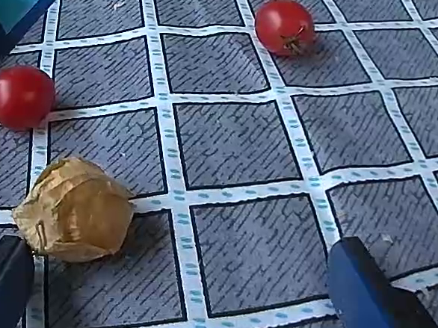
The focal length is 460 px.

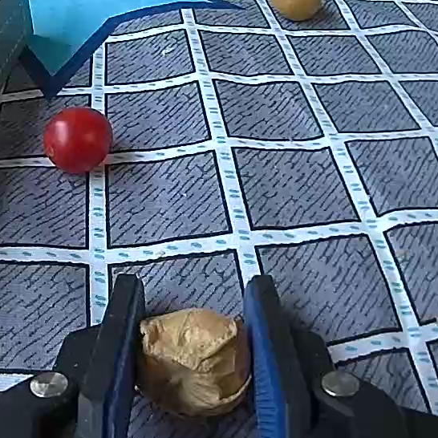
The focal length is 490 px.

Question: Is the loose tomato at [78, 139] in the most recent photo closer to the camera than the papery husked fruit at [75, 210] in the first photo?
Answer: No.

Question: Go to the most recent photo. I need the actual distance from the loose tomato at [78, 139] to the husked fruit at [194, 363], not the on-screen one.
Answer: About 0.082 metres.

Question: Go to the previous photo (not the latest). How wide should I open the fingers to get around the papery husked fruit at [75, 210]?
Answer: About 0.027 metres.

